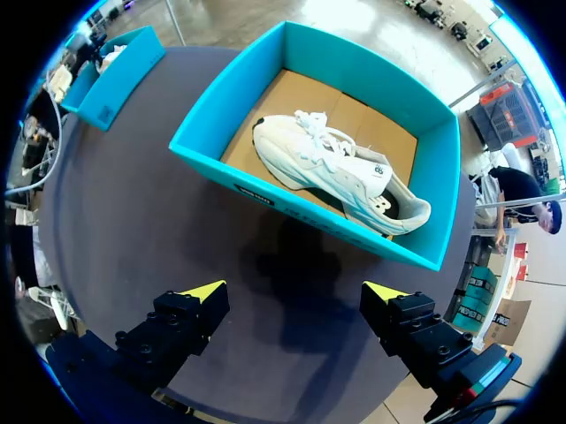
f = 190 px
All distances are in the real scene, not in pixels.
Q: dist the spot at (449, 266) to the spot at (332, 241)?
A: 35 centimetres or so.
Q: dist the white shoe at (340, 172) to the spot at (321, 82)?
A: 26 centimetres or so.
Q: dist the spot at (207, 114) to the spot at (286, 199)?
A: 15 centimetres or so.
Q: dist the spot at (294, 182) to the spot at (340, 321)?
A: 27 centimetres or so.
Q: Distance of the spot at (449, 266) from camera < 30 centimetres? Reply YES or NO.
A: NO
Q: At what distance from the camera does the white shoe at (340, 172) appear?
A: Its depth is about 21 centimetres.
